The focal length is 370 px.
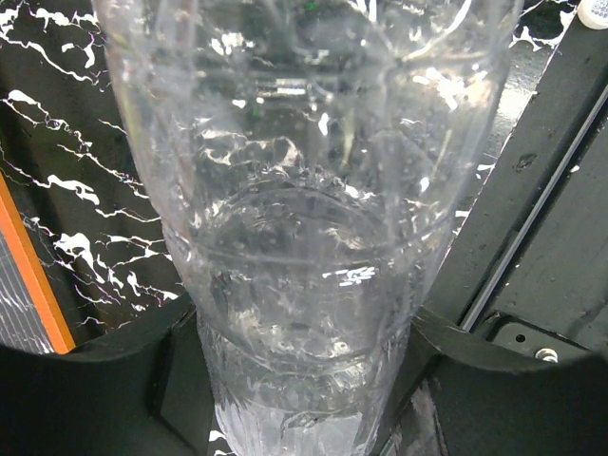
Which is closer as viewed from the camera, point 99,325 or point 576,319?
point 576,319

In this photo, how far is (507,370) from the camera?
51 millimetres

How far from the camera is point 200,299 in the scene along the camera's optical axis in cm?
9.4

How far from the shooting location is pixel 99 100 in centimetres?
29.0

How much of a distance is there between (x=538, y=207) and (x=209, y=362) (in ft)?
0.786

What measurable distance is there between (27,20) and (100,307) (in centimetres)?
24.4

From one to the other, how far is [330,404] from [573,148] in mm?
236

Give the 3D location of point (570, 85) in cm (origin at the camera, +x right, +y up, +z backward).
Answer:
(16.2, 8.9, -22.4)

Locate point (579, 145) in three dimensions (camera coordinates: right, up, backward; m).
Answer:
(0.172, 0.054, -0.230)

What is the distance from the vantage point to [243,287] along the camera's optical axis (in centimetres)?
8.2

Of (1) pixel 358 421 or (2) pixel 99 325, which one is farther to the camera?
(2) pixel 99 325

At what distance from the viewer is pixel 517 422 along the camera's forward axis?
4.9cm

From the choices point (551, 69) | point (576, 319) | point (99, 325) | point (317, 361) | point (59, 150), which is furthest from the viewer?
point (99, 325)

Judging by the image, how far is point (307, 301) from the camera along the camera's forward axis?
0.080 meters

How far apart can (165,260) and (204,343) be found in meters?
0.233

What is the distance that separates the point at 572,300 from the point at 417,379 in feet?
0.743

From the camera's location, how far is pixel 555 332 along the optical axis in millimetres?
257

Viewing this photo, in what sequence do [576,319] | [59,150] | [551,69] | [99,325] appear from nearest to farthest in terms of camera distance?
[551,69] → [576,319] → [59,150] → [99,325]

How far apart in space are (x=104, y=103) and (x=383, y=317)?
11.65 inches

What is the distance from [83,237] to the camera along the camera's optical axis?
329mm

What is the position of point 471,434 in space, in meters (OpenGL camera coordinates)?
(0.028, -0.034, -0.061)

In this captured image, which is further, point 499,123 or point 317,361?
point 499,123

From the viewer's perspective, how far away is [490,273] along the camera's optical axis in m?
0.265
